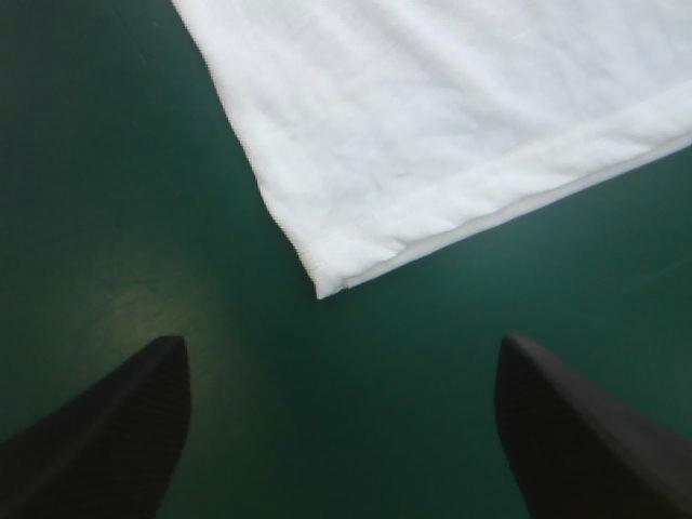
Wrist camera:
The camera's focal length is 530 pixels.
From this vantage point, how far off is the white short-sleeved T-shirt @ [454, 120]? The depth is 208 millimetres.
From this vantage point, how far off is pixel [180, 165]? The depth is 212 millimetres.
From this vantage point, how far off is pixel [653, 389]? The depth is 224 millimetres.
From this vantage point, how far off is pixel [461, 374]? The depth is 223 millimetres.
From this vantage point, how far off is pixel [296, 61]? The depth is 201 millimetres.
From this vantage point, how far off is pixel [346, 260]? The depth is 205 millimetres.
